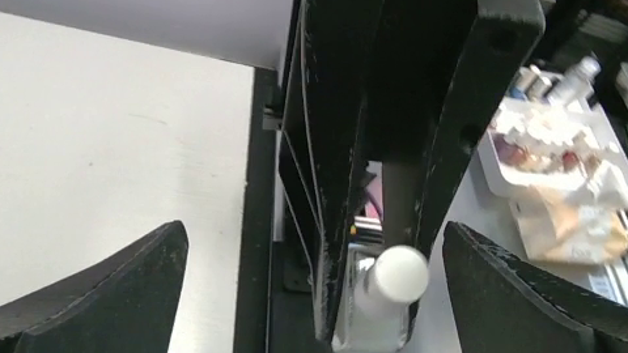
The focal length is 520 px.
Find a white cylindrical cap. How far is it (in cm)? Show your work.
Position in the image: (393, 284)
Edge pixels: (373, 268), (416, 300)
Size in the image = √((416 - 373)² + (300 - 268)²) = 54 px
Actual size ≈ 1.5 cm
Distance from the camera = focal length · actual size / size in the image = 520 · 1.5 / 54 = 14.4 cm
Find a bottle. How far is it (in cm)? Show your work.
Position in the image: (576, 84)
Edge pixels: (559, 105), (596, 59)
Size in the image = √((596 - 559)² + (105 - 59)²) = 59 px
Actual size ≈ 9.3 cm
Distance from the camera = focal length · actual size / size in the image = 520 · 9.3 / 59 = 82.0 cm
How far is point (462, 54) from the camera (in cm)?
15.4
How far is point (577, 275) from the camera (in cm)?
72.7
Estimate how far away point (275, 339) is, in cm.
54.1
